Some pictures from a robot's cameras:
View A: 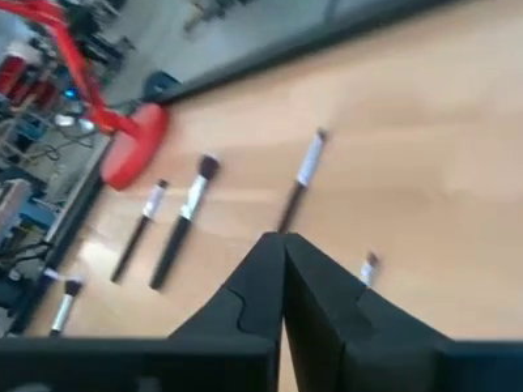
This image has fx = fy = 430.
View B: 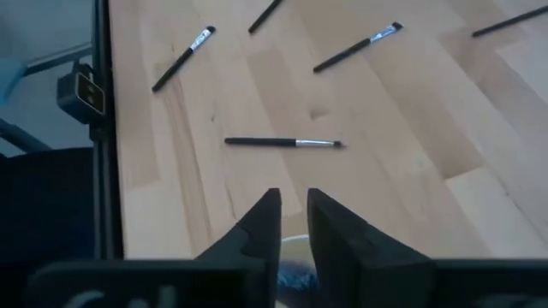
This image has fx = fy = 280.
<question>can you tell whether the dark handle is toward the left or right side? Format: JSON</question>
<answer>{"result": "left"}</answer>
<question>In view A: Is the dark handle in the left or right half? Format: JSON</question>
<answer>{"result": "left"}</answer>
